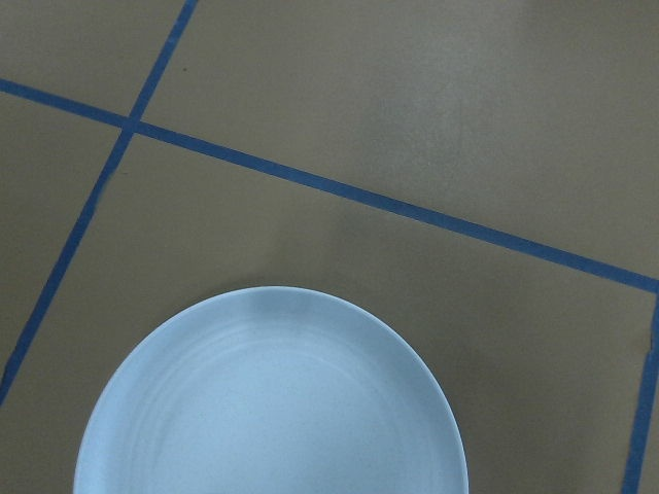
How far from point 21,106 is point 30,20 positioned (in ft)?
0.264

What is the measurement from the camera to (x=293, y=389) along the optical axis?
0.310 m

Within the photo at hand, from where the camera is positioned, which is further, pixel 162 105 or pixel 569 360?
pixel 162 105

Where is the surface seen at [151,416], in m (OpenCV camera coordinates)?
(-0.113, 0.108, 0.302)

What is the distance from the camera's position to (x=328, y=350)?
31.3cm

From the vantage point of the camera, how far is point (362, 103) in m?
0.364

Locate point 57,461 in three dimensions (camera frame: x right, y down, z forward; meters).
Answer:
(-0.177, 0.140, 0.307)

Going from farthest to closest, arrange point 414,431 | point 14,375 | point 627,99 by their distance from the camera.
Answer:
point 627,99 > point 14,375 > point 414,431

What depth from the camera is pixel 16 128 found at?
1.207 ft

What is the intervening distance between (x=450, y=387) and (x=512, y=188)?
148mm

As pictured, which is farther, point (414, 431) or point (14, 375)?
point (14, 375)

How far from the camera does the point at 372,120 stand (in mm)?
360

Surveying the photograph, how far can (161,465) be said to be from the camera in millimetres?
299

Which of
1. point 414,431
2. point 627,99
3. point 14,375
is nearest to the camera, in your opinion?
point 414,431

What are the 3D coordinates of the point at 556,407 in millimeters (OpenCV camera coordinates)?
(147, 105, 309)

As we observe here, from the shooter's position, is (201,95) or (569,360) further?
(201,95)

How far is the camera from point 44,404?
316mm

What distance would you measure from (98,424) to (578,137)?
1.255ft

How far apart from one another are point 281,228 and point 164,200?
0.090 meters

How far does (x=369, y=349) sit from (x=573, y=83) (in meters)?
0.256

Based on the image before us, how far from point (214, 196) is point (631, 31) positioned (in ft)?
1.148

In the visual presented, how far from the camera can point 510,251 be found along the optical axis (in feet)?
1.096

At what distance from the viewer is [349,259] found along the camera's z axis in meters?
0.336
